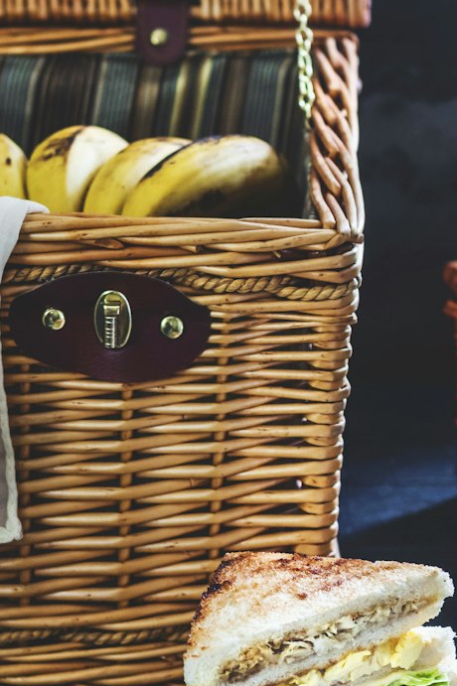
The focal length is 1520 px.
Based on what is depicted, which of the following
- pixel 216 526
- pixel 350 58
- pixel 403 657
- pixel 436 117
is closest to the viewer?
pixel 403 657

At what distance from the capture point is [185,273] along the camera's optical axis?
3.37ft

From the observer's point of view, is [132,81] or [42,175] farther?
[132,81]

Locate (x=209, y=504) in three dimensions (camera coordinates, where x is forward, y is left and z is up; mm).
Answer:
(1099, 14, -117)

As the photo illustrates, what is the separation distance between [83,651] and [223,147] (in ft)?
1.34

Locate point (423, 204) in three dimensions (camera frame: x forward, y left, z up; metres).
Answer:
(1.79, -0.23, 0.16)

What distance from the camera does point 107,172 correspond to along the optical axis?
123cm

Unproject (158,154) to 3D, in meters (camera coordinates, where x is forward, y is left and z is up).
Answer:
(1.23, 0.06, 0.15)

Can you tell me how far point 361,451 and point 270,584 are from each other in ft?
2.11

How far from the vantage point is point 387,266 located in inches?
71.8

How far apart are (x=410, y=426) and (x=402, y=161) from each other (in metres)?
0.33

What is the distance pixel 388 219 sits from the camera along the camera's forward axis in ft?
5.92

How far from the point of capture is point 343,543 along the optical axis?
1354mm

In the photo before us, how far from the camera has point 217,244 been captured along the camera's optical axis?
39.9 inches

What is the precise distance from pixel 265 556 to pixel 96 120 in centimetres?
65

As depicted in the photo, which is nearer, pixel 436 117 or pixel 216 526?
pixel 216 526

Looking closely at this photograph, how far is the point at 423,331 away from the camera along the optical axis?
185 centimetres

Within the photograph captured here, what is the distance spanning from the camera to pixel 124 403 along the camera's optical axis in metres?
1.06

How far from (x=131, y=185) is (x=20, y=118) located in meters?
0.36

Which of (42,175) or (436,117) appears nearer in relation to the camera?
(42,175)

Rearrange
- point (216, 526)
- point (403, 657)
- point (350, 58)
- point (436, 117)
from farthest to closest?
1. point (436, 117)
2. point (350, 58)
3. point (216, 526)
4. point (403, 657)

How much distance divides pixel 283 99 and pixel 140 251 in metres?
0.51

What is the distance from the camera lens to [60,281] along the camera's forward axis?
1.02 meters
